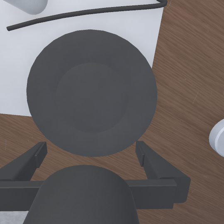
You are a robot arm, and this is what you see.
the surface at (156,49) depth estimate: 294 millimeters.
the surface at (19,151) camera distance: 353 millimeters.
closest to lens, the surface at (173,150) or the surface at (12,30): The surface at (12,30).
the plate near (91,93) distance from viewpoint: 308 millimeters.
